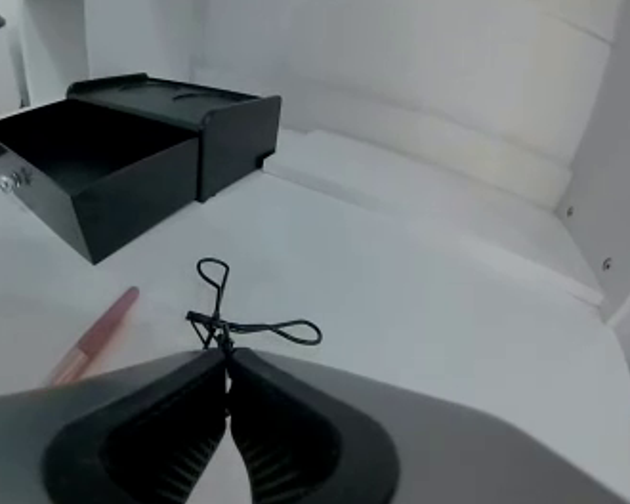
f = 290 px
- Is pixel 336,126 less than 80 cm from the camera?
A. Yes
B. No
- A
- Pixel 422,317 vs pixel 191,90: is the first one nearer the camera?
A. No
B. Yes
- B
- By how much does the camera's distance to pixel 434,247 exceed its distance to pixel 314,256?
A. 8.9 cm
B. 4.7 cm
C. 16.9 cm
- B
- What depth would a depth sensor at the camera report for pixel 338,54?
A. 39.8 cm
B. 15.2 cm
C. 9.4 cm
D. 24.6 cm
- A
